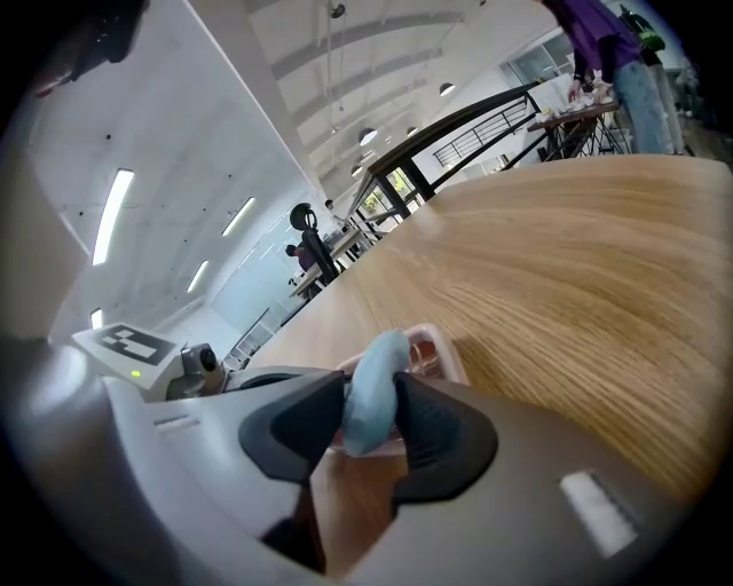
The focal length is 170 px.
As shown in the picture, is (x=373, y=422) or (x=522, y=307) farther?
(x=522, y=307)

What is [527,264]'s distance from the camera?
0.442ft

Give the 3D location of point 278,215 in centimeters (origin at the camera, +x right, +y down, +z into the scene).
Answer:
(-257.7, -202.0, 436.8)

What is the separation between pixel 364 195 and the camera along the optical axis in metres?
1.028

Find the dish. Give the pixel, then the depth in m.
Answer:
(443, 348), 0.111 m

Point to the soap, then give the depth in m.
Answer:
[376, 396], 0.084 m

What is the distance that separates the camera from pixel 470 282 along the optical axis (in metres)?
0.179

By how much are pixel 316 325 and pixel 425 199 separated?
0.714m

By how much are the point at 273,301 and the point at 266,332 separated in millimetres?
976

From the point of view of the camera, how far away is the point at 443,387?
2.75 inches

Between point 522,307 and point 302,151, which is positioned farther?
point 302,151

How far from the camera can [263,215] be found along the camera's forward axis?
4.234 meters

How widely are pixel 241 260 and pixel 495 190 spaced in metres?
5.870

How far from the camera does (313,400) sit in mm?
69

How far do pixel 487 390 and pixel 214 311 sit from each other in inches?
281.32

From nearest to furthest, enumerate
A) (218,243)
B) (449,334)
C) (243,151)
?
(449,334) < (243,151) < (218,243)

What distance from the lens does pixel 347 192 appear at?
608.9 centimetres

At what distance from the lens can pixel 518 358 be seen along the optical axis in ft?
0.303

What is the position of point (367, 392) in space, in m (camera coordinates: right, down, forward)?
(-0.002, 0.057, 0.085)
